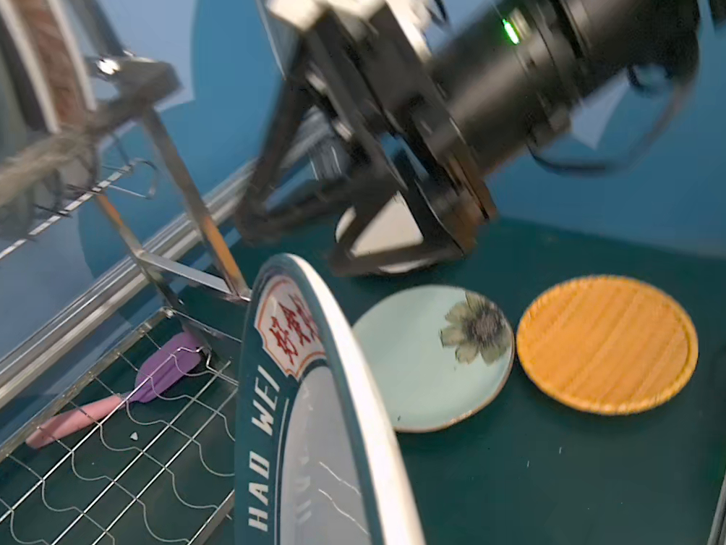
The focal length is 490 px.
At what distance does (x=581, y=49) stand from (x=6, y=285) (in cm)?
62.4

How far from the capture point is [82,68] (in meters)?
0.297

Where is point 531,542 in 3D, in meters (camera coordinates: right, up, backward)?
(0.139, -0.208, -0.356)

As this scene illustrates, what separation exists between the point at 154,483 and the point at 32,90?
36.3 centimetres

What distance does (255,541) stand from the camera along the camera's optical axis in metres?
0.188

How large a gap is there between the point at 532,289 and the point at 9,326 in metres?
0.596

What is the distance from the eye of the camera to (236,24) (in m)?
0.799

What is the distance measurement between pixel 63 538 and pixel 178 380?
7.35 inches

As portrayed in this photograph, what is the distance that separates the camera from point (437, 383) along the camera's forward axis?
0.497m

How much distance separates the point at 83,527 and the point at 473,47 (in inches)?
20.89

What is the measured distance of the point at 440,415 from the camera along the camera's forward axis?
460 millimetres

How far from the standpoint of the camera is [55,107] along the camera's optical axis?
28.6 cm

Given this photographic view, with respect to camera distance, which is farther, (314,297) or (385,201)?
(385,201)

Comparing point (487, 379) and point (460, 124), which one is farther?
point (487, 379)

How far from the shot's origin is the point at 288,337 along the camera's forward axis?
0.154 m

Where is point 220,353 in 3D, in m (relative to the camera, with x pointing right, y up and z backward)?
(-0.171, -0.098, -0.620)

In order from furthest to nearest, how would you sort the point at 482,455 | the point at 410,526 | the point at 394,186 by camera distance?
the point at 482,455 → the point at 394,186 → the point at 410,526

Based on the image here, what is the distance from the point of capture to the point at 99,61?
31.9 centimetres

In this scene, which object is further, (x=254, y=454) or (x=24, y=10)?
(x=24, y=10)

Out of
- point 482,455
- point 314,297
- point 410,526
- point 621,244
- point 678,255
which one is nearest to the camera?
point 410,526

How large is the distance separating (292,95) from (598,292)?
0.434 m

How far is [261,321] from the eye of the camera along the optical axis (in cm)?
16.9

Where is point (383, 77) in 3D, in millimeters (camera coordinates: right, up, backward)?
(10, 65, -199)
